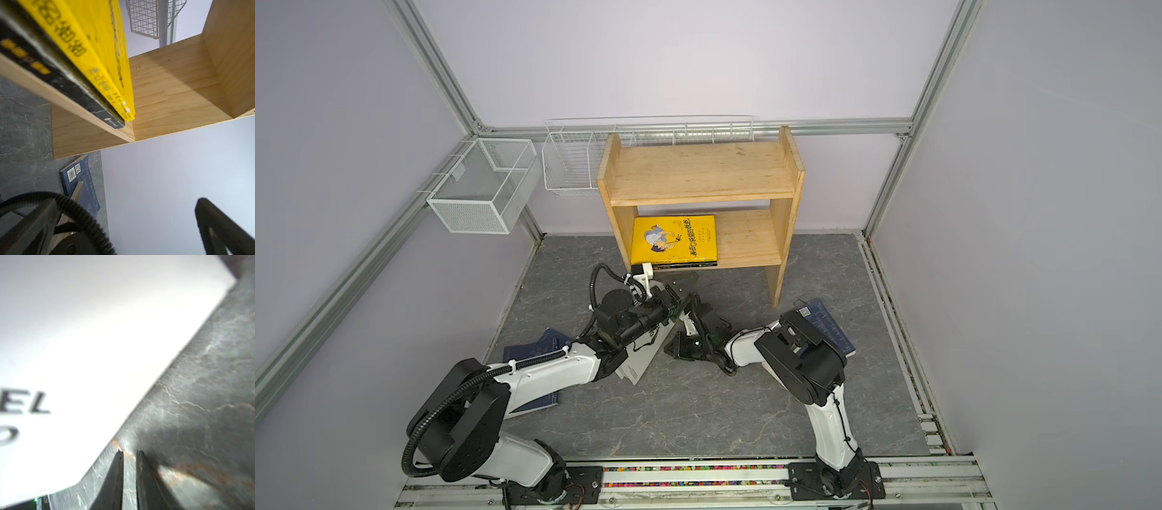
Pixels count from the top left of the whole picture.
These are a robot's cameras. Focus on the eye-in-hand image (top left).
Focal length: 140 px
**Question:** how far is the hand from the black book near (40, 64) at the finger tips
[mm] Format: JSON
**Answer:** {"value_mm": 88}

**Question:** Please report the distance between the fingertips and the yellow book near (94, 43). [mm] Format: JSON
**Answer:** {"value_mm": 91}

